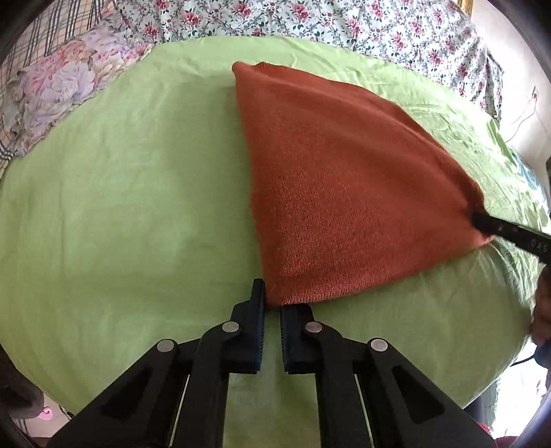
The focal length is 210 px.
- Give me the depth of the green sheet at pixel (120,206). Answer in centimeters. Answer in JSON.
- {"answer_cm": 14.9}
- What is the depth value of pixel (298,218)? Answer in centimeters. Answer in JSON.
- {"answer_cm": 12.7}
- Estimate the true distance between the green sheet at pixel (120,206) and pixel (238,319). Answer in centimeters. Answer in JSON.
- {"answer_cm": 14.3}
- Can you measure the rust-orange knit garment at pixel (344,179) to pixel (203,252)? Answer in centimeters. Answer in JSON.
- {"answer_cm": 10.9}
- What's the distance to the rust-orange knit garment at pixel (344,179) from the camera position? Answer in centimeters. Answer in JSON.
- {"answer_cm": 14.1}
- Pick the farther one: pixel (274,339) or pixel (238,319). Answer in JSON.
- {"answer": "pixel (274,339)"}
- dist pixel (409,164) to pixel (201,304)? Answer in centimeters. Answer in JSON.
- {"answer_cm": 19.6}
- Does pixel (409,164) appear deeper in the image than pixel (201,304)? Answer in JSON.
- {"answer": true}
